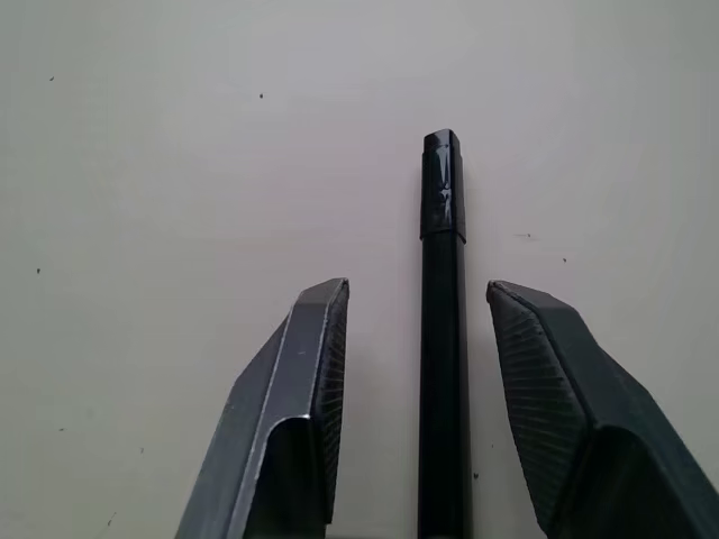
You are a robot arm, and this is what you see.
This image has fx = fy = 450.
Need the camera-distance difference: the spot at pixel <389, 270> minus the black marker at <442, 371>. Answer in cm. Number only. 2.3
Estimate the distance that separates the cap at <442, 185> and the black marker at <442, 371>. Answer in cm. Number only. 4.8
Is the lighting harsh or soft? Soft and fairly even
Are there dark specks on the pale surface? Yes, a few
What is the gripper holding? The gripper isn't holding anything; its jaws are open.
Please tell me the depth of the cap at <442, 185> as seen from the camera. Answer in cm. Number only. 11.6
